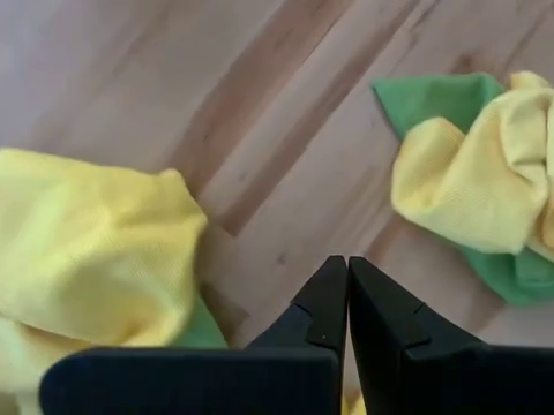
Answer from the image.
Depth of the separate yellow towel at (70,254) from the viewer, in centimetres?
22.9 centimetres
Depth of pixel (326,216) from the viewer, in centimetres?
30.0 centimetres
Depth of pixel (84,332) from the viewer, in centimetres?
24.0 centimetres
Depth of pixel (45,142) from the viewer, in centimetres?
30.7 centimetres
Depth of pixel (164,324) from the viewer, in centimetres?
24.2 centimetres
Depth of pixel (402,332) from the viewer, in centimetres?
6.1 centimetres
